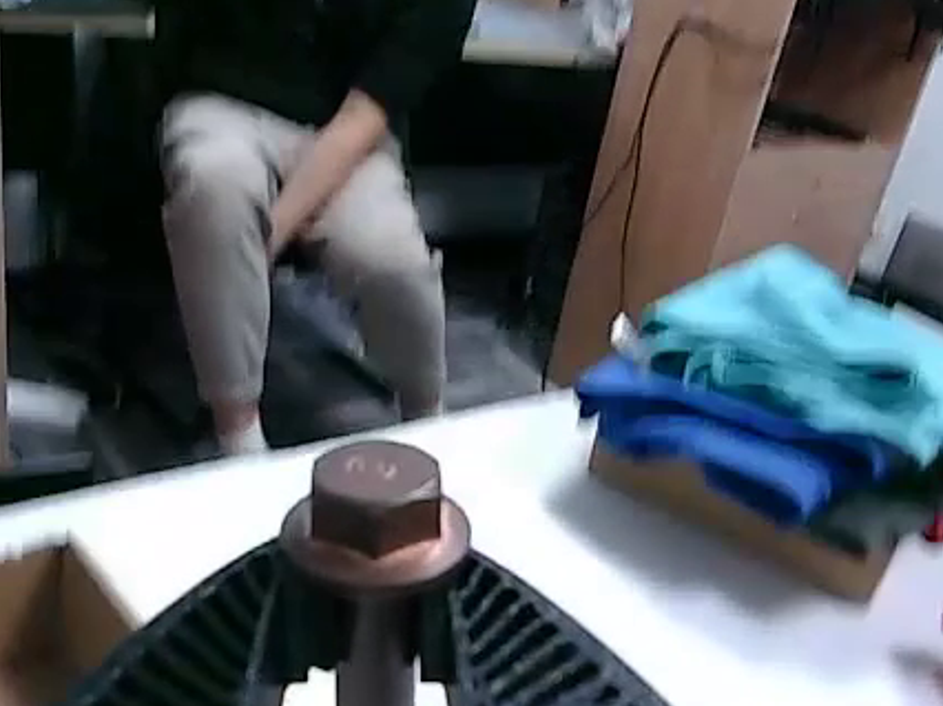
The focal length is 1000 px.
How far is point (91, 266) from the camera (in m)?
1.743
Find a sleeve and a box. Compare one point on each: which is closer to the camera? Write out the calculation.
Sleeve: at (423, 40), depth ~ 135.3 cm
Box: at (674, 483), depth ~ 47.7 cm
Compare the depths: 47.7 < 135.3
Closer: box
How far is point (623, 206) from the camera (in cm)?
171.7
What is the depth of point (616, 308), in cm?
177.2
